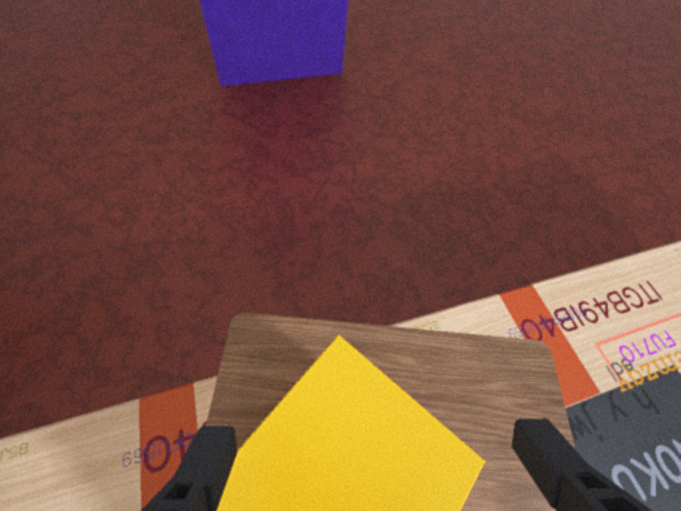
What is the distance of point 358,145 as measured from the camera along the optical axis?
1.30 metres

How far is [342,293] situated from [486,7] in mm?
2085

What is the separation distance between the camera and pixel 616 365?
29.0 centimetres

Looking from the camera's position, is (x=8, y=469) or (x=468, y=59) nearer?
(x=8, y=469)

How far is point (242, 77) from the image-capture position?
1407mm

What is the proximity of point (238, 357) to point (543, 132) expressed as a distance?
5.416ft

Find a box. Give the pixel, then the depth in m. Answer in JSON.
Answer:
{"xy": [350, 447], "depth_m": 0.157}

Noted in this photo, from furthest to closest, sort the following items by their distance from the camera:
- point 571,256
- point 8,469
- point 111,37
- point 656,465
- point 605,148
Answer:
point 111,37 → point 605,148 → point 571,256 → point 656,465 → point 8,469

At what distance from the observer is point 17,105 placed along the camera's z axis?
4.129 feet

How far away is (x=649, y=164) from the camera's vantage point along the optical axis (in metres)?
1.40

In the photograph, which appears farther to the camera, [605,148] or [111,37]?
[111,37]

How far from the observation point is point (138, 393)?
2.668 feet

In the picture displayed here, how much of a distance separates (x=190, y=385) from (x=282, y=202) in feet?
3.05

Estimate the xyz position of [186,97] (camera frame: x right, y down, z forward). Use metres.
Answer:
(-0.638, -0.655, 1.360)

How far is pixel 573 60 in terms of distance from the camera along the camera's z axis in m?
1.76

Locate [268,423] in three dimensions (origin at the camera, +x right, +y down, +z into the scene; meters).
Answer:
(-0.035, 0.082, 0.159)

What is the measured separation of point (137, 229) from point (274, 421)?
3.549 feet

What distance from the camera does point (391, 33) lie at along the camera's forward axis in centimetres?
174.0
